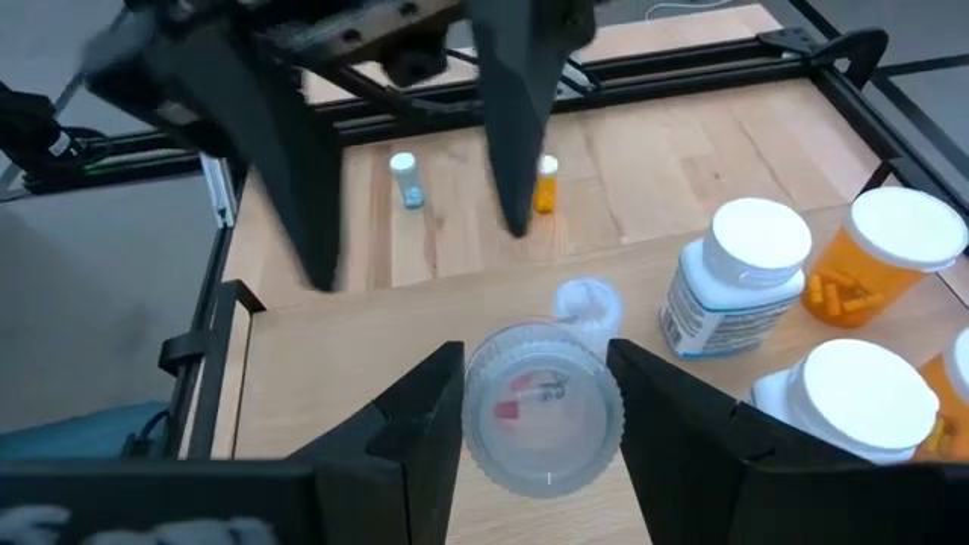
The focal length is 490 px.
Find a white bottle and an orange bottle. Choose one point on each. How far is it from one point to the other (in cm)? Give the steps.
White bottle: pixel (738, 280), depth ~ 20.5 cm
Orange bottle: pixel (944, 371), depth ~ 19.0 cm
Difference across the image ~ 8.1 cm
Depth difference = 20.5 - 19.0 = 1.5 cm
Total distance = sqrt(difference across the image**2 + depth difference**2) = sqrt(8.1**2 + 1.5**2) = 8.2 cm
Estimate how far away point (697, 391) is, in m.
0.078
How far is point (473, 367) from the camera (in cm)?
10.0
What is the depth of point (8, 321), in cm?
151.8
